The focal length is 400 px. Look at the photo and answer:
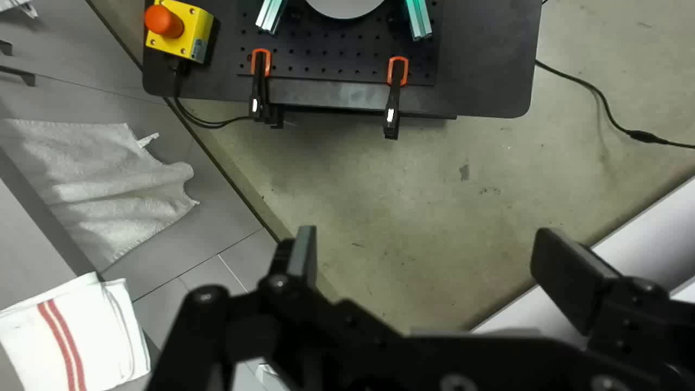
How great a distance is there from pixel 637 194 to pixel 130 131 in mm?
1477

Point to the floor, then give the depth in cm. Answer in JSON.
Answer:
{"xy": [407, 185], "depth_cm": 135.8}

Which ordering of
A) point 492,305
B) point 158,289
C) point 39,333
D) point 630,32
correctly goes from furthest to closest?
point 492,305, point 630,32, point 158,289, point 39,333

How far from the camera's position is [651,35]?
1.144 metres

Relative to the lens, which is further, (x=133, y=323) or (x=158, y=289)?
(x=158, y=289)

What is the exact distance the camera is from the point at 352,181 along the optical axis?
1395 millimetres

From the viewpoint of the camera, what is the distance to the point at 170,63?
65.5 cm

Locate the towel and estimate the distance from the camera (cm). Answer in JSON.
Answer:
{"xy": [55, 337], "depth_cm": 55.8}

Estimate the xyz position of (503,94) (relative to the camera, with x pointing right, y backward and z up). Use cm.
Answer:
(23.7, -60.3, 15.3)

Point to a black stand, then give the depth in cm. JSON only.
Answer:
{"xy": [488, 71], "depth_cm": 60.1}

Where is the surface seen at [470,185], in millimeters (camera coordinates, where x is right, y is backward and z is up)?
(408, -1318, 33)

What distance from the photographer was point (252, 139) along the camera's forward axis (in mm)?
1450

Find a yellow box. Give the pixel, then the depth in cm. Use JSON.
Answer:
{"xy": [198, 32], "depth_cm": 61.7}

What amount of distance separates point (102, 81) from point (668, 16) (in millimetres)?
1619

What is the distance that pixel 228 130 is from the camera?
57.43 inches

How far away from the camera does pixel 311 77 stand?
0.625 metres

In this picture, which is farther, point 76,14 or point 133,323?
point 76,14

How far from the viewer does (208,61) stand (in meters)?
0.658

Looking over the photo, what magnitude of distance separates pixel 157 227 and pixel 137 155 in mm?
268

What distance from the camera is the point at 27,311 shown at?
0.563 metres

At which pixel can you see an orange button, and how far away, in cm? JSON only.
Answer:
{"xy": [163, 22], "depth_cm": 58.1}

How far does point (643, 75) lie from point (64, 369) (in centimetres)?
151.5
